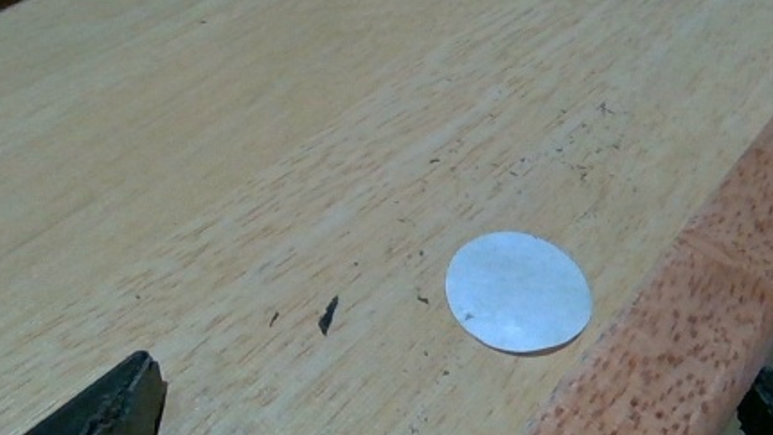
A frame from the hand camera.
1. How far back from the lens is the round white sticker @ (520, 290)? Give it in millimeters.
119 millimeters
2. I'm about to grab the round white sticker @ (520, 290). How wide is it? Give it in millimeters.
24 millimeters
